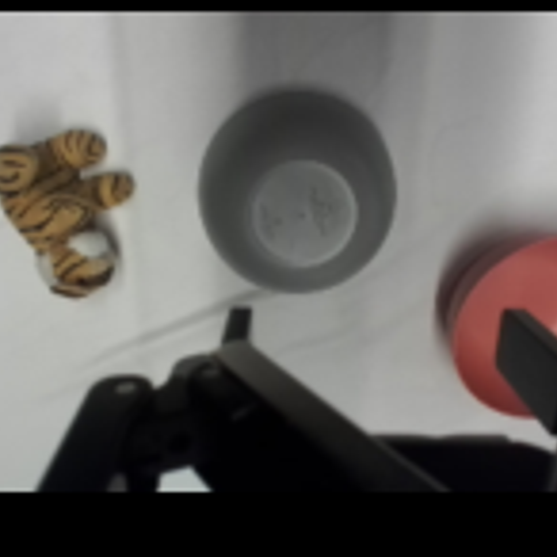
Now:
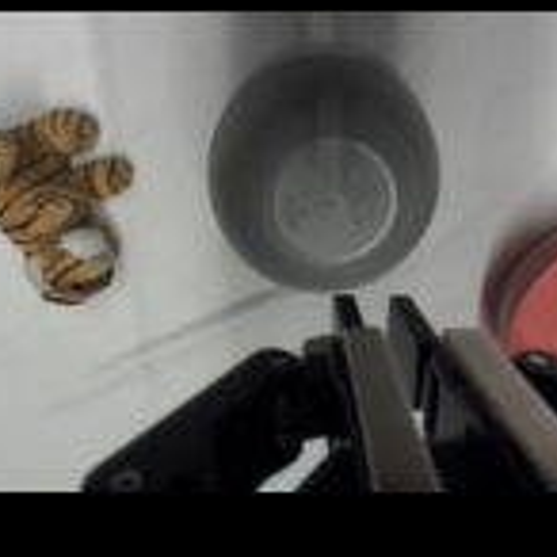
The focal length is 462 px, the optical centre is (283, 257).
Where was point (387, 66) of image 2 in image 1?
[353, 102]
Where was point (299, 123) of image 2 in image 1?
[275, 148]
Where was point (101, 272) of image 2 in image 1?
[102, 270]
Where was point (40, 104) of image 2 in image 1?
[56, 125]
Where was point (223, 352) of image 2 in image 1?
[207, 346]
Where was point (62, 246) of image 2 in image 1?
[70, 245]
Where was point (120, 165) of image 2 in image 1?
[122, 179]
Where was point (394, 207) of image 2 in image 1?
[355, 220]
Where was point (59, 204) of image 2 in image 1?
[71, 209]
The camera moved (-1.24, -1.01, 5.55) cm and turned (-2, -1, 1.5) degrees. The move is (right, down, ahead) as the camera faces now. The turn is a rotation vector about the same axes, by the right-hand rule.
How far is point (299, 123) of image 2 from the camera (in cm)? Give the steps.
Same point in image 1: (275, 148)
Lens distortion: small
With the camera's turn undone = (275, 148) rotated by (2, 1, -1.5) degrees = (280, 131)
Shift in x = 280 - 299 = -19 px
Pixels from centre = 280 - 283 = -3 px
Depth = (focal length * move right - pixels from centre * move ahead) / shift = (462 * (-1.24) - (-3) * 5.55) / (-19) = (-572.88 - (-16.65)) / (-19) = -556.23 / (-19) = 29.3 cm
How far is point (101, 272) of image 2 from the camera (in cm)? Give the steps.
Same point in image 1: (102, 270)
Lens distortion: small
With the camera's turn undone = (102, 270) rotated by (2, 1, -1.5) degrees = (112, 258)
Shift in y = 258 - 272 = -14 px
Pixels from centre = 258 - 257 = 1 px
Depth = (focal length * move down - pixels from centre * move ahead) / shift = (462 * (-1.01) - 1 * 5.55) / (-14) = (-466.62 - 5.55) / (-14) = -472.17 / (-14) = 33.7 cm
